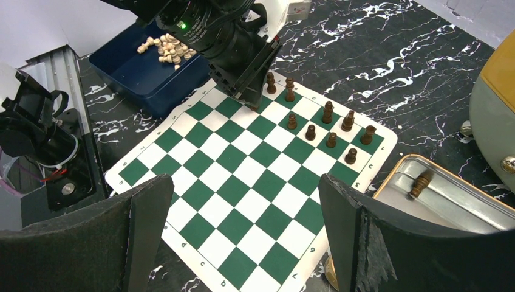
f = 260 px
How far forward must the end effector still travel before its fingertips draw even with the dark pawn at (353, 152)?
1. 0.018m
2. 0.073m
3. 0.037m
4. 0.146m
4. 0.146m

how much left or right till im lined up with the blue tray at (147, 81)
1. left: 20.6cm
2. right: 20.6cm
1. left: 20.6cm

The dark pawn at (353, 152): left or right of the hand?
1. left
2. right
2. right

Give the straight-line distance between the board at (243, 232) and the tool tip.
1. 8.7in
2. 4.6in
1. 8.7in

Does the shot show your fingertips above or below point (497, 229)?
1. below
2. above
2. above

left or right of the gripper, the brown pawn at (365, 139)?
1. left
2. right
2. right

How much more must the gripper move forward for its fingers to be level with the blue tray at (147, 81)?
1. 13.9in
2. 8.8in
1. 13.9in

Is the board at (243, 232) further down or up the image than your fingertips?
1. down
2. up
1. down

